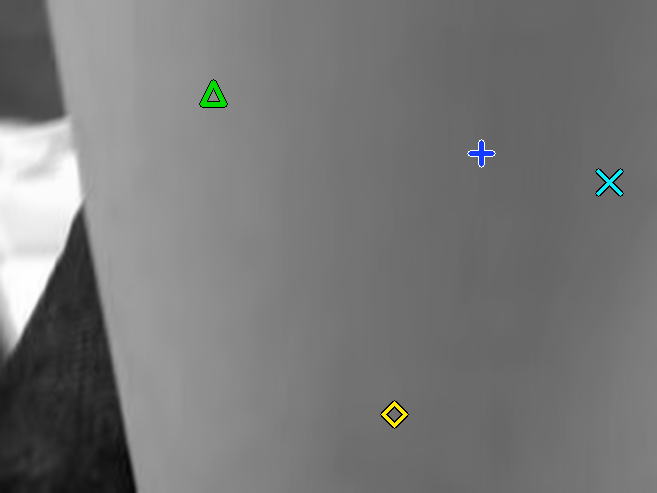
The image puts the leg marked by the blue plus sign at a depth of 2.0 inches.
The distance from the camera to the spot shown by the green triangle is 2.0 inches.
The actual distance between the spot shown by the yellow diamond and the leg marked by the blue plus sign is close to 0.7 inches.
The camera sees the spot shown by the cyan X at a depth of 2.0 inches.
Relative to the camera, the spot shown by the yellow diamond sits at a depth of 2.3 inches.
